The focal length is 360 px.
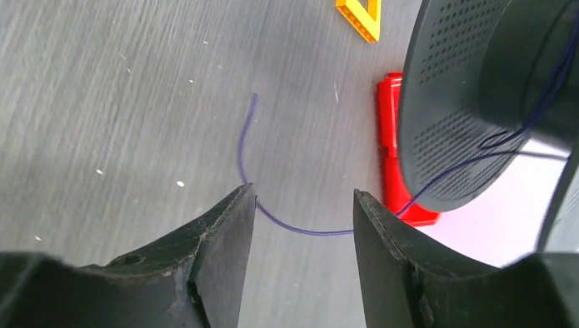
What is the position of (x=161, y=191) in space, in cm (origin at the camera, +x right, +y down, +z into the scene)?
(-9.5, 2.1, 27.5)

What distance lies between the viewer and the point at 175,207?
0.29 meters

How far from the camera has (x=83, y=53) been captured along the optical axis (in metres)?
0.22

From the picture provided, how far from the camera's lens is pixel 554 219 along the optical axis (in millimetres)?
124

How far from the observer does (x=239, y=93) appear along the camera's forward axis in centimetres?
32.5

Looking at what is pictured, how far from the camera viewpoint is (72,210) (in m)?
0.23

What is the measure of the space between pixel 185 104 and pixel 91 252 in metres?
0.12

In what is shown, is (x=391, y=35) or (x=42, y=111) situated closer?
(x=42, y=111)

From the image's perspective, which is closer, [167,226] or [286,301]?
[167,226]

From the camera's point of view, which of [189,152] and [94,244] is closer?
[94,244]

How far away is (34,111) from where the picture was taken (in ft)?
0.68

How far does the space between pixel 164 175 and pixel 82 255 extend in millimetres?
74

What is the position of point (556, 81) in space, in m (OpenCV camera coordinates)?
(0.121, -0.038, 0.155)

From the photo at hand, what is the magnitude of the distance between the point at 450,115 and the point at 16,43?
232 mm

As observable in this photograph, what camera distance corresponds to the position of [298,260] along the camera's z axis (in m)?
0.42

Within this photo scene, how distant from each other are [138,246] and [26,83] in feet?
0.41

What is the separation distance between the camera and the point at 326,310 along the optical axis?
48.3 centimetres

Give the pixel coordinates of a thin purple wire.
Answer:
[242,146]
